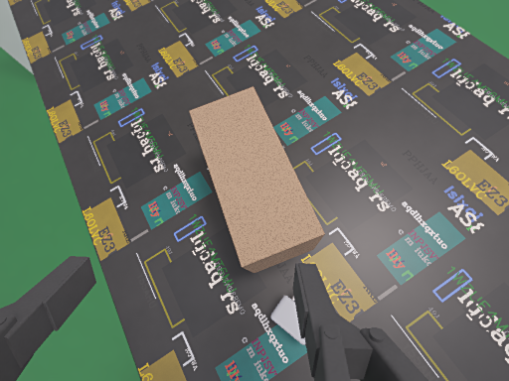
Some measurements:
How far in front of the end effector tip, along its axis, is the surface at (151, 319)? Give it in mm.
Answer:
About 86 mm.
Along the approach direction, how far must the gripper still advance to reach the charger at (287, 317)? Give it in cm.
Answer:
About 6.6 cm.
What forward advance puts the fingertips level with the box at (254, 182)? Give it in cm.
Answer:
About 9.7 cm.
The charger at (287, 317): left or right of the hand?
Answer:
Right.
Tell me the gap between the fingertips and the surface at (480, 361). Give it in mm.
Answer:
About 263 mm.
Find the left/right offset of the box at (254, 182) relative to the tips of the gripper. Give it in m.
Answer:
0.028 m to the right.
